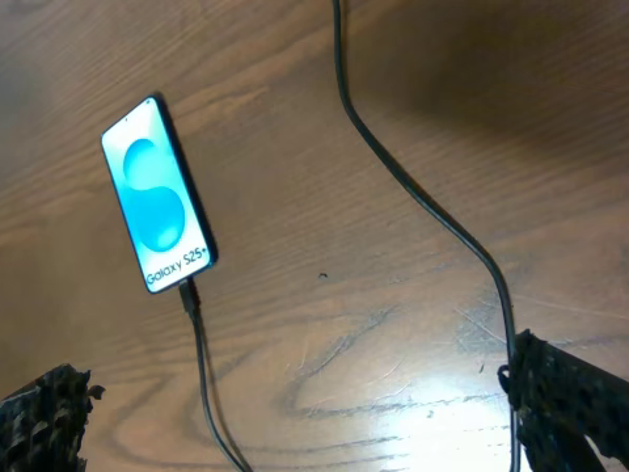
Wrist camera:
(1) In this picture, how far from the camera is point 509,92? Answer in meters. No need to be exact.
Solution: 0.26 meters
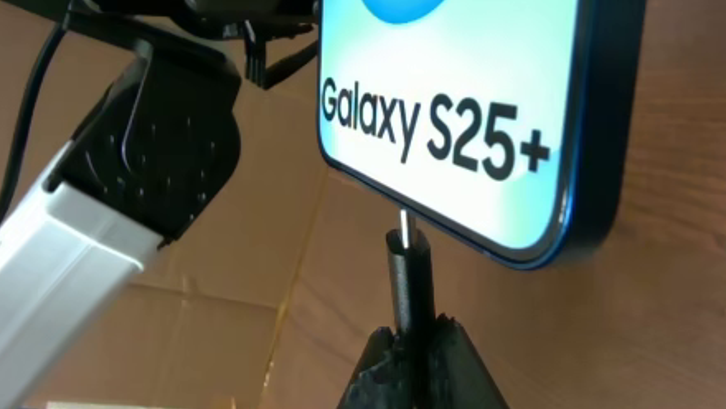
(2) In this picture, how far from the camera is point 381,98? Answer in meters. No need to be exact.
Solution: 0.09 meters
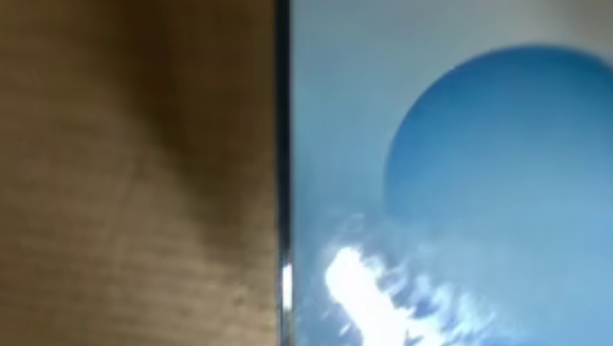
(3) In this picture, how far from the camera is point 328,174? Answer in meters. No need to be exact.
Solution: 0.11 meters
